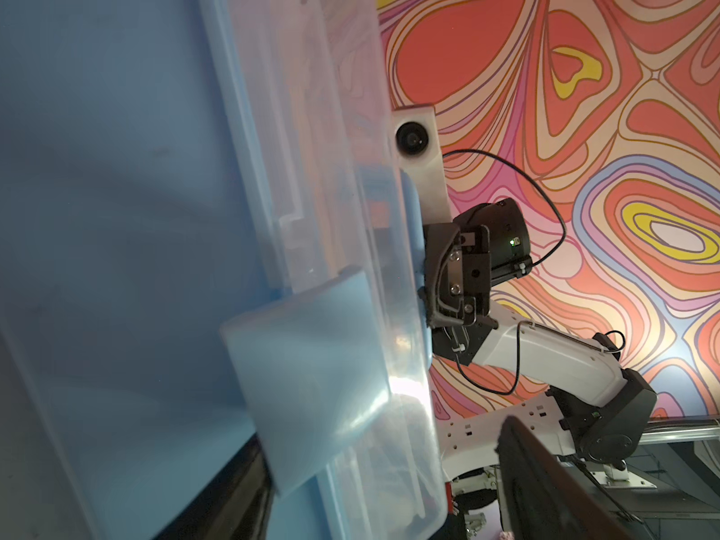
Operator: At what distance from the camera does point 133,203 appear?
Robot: 7.7 cm.
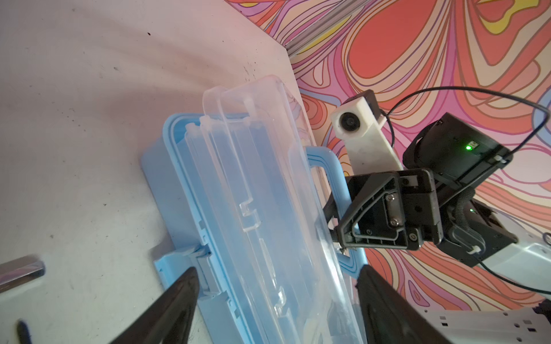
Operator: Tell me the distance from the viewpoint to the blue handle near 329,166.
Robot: 17.0 cm.
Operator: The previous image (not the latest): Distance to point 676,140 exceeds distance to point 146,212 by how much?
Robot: 47.3 cm.
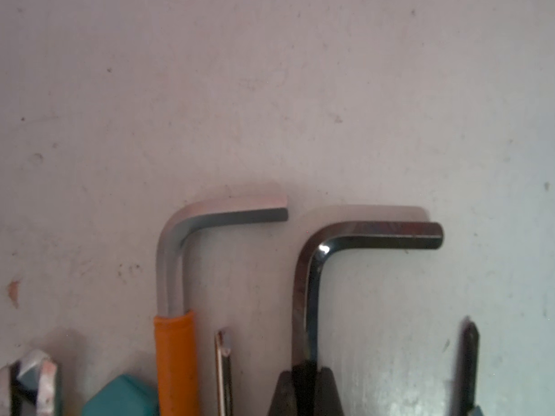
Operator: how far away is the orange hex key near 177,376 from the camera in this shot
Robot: 9.0 cm.
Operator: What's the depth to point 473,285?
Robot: 9.4 cm.
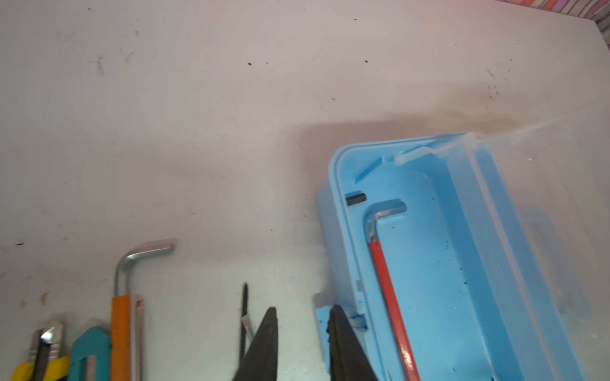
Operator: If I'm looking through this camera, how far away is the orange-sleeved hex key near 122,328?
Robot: 17.4 cm.
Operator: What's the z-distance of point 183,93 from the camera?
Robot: 24.4 cm.
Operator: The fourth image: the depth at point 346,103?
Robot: 28.4 cm.
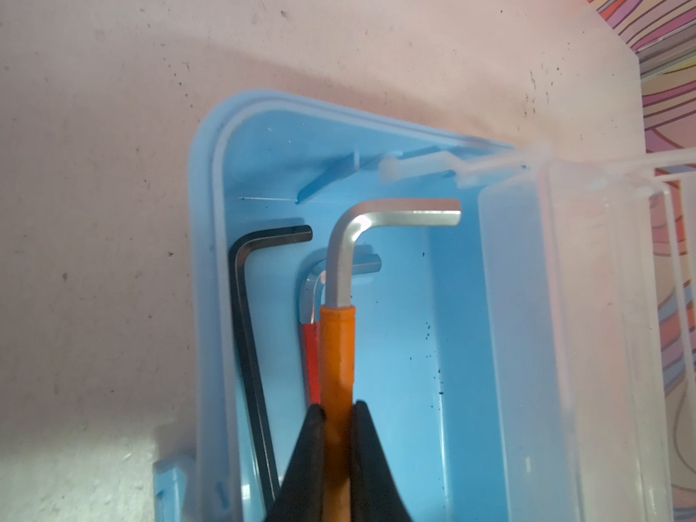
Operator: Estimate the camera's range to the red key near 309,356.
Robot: 14.7 cm.
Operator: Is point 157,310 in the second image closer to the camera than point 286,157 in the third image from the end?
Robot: Yes.
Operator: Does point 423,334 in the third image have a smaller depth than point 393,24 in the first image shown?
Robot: Yes.
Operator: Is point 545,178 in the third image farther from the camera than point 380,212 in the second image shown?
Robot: No.
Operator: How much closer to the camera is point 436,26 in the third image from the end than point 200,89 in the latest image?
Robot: 3.6 cm.
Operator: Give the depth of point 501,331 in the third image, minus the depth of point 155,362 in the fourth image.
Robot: -8.7 cm.
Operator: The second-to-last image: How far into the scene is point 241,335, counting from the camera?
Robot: 19.4 cm.
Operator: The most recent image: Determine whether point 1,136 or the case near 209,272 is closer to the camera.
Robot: The case near 209,272.
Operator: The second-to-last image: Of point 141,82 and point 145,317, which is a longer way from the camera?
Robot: Point 141,82.
